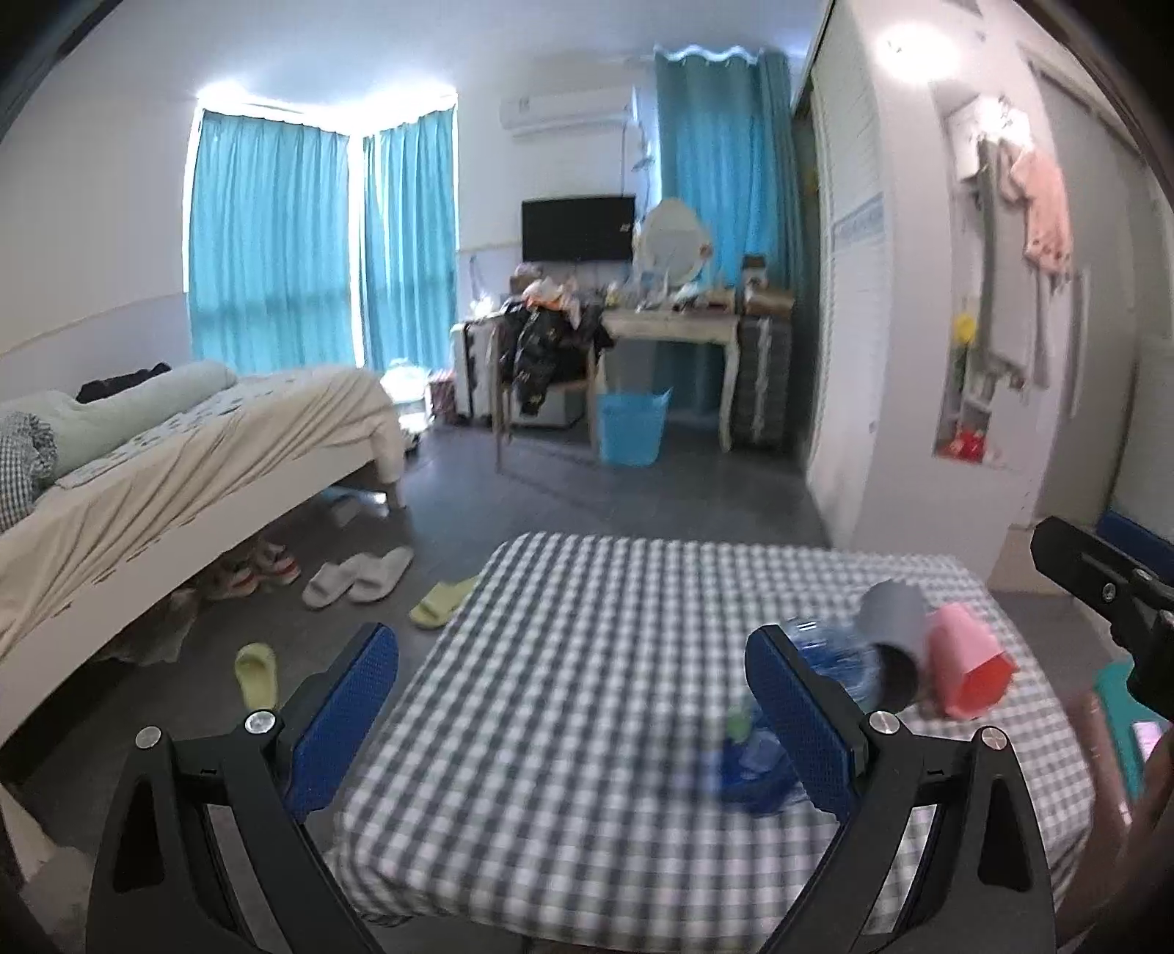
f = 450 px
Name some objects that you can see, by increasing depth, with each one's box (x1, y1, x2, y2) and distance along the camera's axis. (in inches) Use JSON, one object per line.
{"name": "bed", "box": [329, 534, 1093, 953], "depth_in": 9.8}
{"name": "gray cup", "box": [855, 580, 928, 712], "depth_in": 10.4}
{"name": "green slipper", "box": [234, 643, 278, 713], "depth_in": 35.5}
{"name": "green slipper", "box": [409, 576, 478, 630], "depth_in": 45.9}
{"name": "white slipper", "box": [302, 553, 377, 609], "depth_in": 48.4}
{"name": "white slipper", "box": [348, 547, 414, 604], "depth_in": 50.0}
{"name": "blue trash bin", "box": [598, 389, 672, 467], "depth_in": 81.0}
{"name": "round mirror", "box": [635, 198, 710, 288], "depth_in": 89.4}
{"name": "teal curtain", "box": [189, 112, 354, 373], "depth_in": 92.9}
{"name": "black monitor", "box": [522, 195, 635, 263], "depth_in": 94.9}
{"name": "teal curtain", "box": [360, 109, 456, 373], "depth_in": 120.8}

